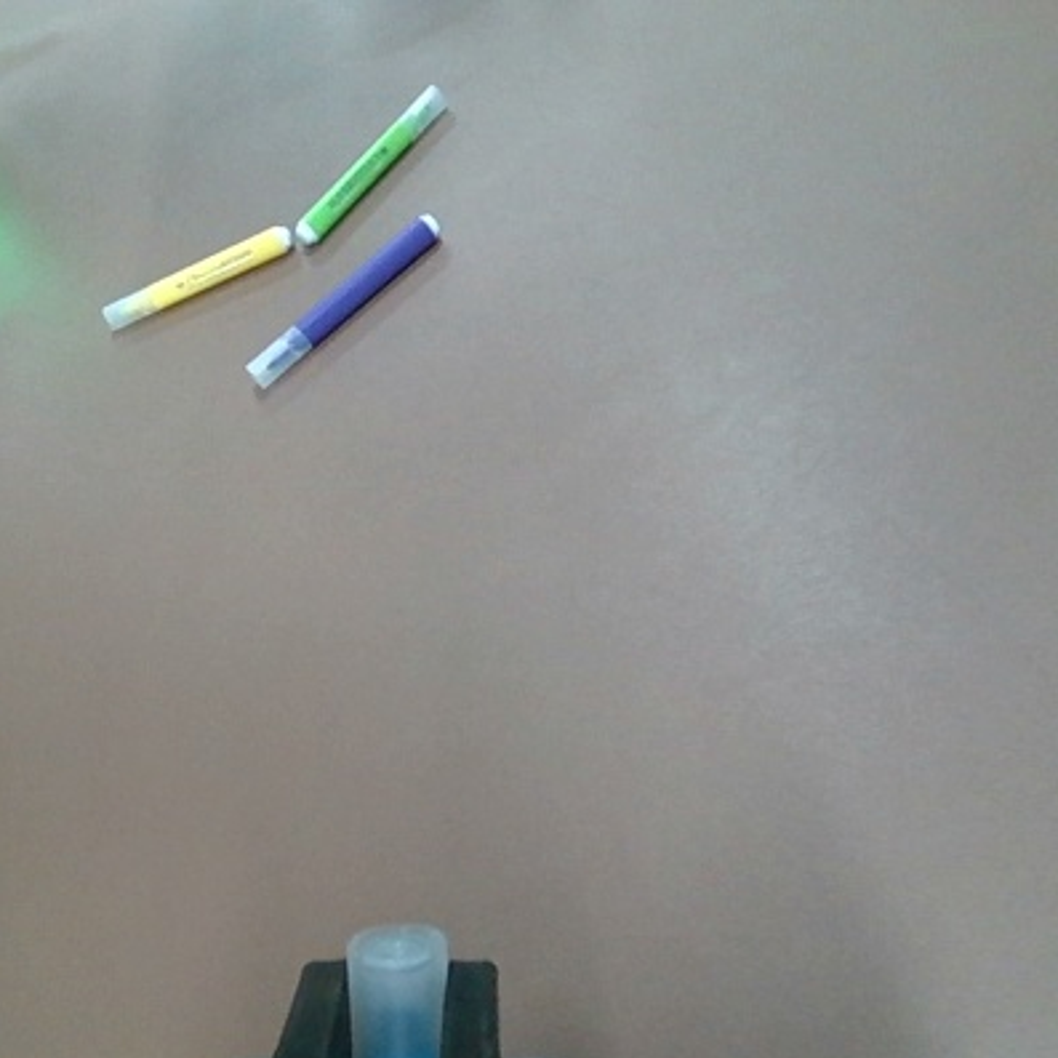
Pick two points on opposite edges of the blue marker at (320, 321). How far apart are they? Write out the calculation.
True span: about 13.1 cm
Edge pixels: (254, 379), (435, 222)
Apparent span = sqrt((435 - 254)^2 + (379 - 222)^2) = 240 px
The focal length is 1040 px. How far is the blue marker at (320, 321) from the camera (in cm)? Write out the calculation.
Depth = focal length * true span / apparent span = 1040 * 13.1 / 240 = 56.8 cm
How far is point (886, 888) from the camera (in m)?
0.302
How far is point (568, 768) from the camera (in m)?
0.364
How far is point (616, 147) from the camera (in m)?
0.550
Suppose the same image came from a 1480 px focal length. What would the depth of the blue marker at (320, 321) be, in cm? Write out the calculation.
Depth = focal length * true span / apparent span = 1480 * 13.1 / 240 = 80.8 cm
